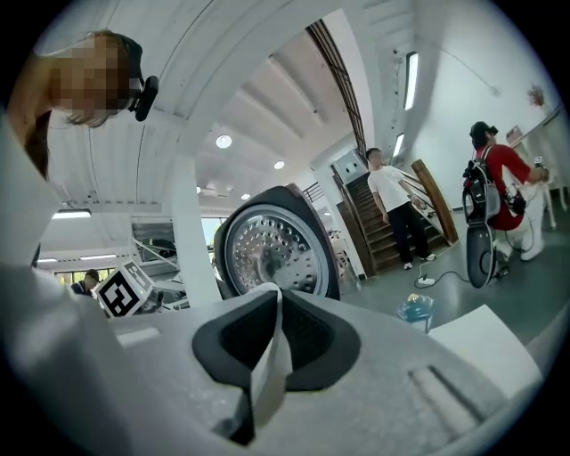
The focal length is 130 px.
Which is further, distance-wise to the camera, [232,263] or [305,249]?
[232,263]

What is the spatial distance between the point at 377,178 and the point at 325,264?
6.560 ft

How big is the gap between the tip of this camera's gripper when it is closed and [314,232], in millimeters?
109

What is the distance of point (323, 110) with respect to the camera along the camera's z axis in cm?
434.0

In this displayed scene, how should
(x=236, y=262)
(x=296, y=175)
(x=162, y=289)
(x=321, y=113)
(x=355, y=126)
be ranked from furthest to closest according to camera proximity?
(x=296, y=175), (x=321, y=113), (x=355, y=126), (x=162, y=289), (x=236, y=262)

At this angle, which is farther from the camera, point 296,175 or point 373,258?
point 296,175

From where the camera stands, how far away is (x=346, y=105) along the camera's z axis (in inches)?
101.98

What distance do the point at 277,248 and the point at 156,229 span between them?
5.583 ft

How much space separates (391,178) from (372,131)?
5.010 feet

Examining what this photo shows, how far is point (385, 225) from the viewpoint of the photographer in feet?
7.861

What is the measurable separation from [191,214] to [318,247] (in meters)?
1.432

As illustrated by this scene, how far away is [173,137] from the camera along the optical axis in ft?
4.251

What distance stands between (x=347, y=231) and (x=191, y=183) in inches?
90.49

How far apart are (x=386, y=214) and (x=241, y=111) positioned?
4647 mm

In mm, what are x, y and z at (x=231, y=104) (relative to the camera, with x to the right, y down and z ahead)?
(-1434, -3469, 2993)

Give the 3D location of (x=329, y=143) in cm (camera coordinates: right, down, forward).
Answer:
(214.8, -353.1, 518.2)

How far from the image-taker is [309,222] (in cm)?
19.1

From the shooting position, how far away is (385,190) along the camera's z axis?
1511 mm

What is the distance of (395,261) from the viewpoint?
5.571 feet

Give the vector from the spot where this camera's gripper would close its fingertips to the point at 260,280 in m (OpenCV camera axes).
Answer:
(-0.035, 0.063, 0.157)

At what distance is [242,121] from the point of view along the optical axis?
370.2 cm

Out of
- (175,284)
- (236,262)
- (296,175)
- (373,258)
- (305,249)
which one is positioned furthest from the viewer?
(296,175)

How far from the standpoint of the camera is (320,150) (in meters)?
5.502

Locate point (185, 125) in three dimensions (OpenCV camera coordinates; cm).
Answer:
(-109.2, -114.4, 114.2)

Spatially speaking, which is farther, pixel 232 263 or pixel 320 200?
pixel 320 200

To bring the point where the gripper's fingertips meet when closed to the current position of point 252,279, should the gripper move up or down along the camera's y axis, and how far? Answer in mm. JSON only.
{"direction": "down", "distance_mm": 65}

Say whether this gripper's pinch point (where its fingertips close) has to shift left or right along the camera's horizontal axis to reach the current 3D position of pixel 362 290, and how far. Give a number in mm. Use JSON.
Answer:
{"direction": "right", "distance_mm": 1125}
